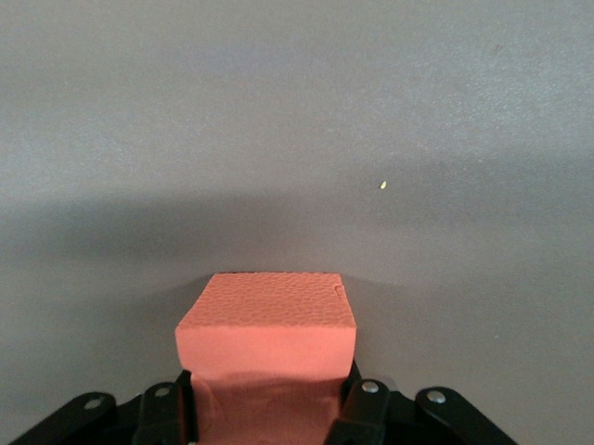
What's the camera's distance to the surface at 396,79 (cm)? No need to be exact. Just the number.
15
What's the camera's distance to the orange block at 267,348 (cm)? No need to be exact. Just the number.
12
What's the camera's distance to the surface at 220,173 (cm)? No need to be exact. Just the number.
16
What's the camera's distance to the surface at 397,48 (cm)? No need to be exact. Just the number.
15
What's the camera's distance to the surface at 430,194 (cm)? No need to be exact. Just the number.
15
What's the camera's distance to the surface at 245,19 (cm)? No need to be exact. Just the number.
15
